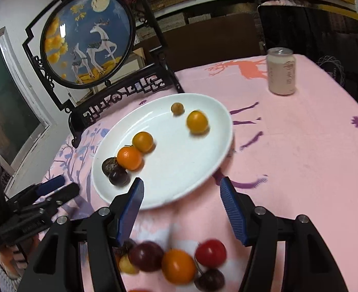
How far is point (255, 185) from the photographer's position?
0.570 feet

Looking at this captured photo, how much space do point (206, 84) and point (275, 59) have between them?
0.203 m

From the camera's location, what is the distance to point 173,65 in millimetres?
1050

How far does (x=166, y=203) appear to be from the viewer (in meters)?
0.163

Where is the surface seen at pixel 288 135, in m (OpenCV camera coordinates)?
(0.165, -0.014, 0.197)

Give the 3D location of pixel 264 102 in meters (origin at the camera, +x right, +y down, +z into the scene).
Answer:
(0.167, -0.083, 0.266)

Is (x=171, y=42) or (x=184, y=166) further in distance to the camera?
(x=171, y=42)

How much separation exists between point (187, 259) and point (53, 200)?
0.161 m

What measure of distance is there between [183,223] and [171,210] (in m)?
0.023

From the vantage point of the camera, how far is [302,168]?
155mm

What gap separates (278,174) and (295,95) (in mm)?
196

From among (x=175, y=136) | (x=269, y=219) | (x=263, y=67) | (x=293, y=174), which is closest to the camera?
(x=269, y=219)

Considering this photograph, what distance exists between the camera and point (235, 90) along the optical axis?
32.8cm

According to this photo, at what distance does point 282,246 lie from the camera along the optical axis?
11.0 cm

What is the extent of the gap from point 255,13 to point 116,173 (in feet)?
3.611

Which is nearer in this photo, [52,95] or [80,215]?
[80,215]

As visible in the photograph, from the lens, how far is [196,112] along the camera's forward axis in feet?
0.818

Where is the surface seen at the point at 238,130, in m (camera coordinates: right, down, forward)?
(0.096, -0.024, 0.241)

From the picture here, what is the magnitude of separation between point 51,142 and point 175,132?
1.280m

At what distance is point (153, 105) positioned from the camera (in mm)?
349

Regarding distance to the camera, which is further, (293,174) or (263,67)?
(263,67)

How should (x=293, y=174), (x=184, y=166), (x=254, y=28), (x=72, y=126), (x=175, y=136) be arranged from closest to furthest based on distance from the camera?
(x=293, y=174) → (x=184, y=166) → (x=175, y=136) → (x=72, y=126) → (x=254, y=28)

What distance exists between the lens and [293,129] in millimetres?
200
